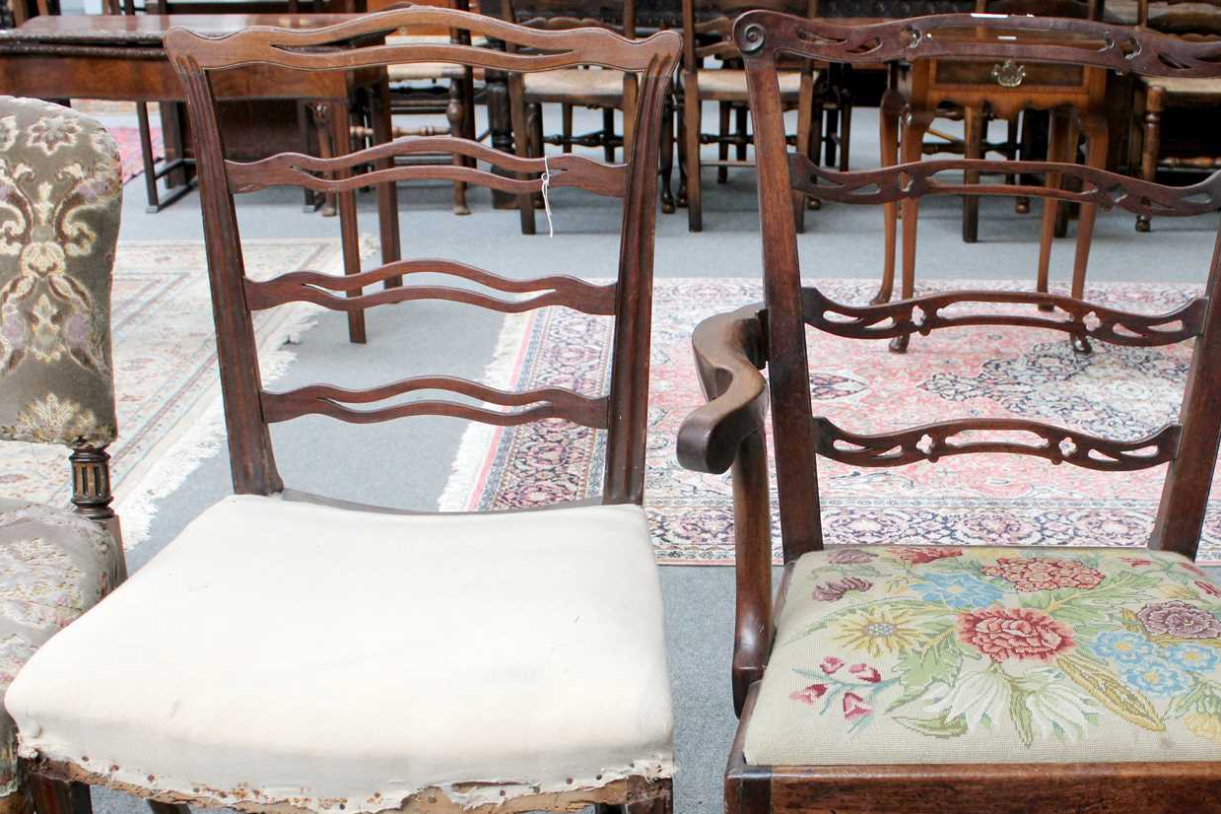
- What's the biggest dimension of the cream calico seat cover at 369,661?
A. 0.50 m
B. 0.32 m
- A. 0.50 m
- need distance the floral tapestry upholstery at 1034,665 to the cream calico seat cover at 369,661
A. 0.52 m
B. 0.88 m
- A. 0.52 m
- please estimate depth for the cream calico seat cover at 369,661
A. 1.66 m
B. 2.74 m
- A. 1.66 m
- What distance separates the floral tapestry upholstery at 1034,665 from the camera?
A. 1.71 m
B. 3.06 m
- A. 1.71 m
